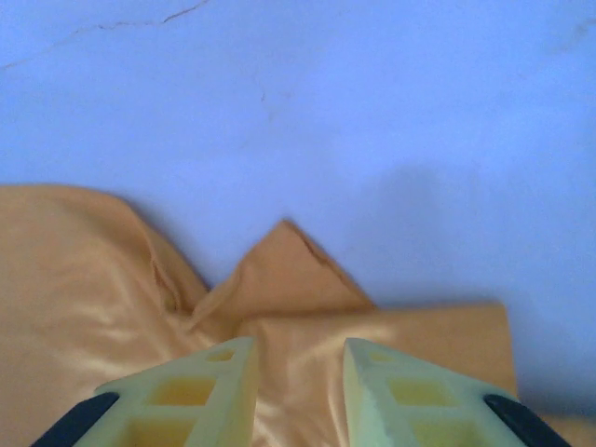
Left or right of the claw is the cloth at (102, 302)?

My answer: left.

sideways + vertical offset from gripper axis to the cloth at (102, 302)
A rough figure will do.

Go 5 inches to the left and 4 inches down.

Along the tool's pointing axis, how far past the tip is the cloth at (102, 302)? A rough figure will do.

5 inches from the fingertips.

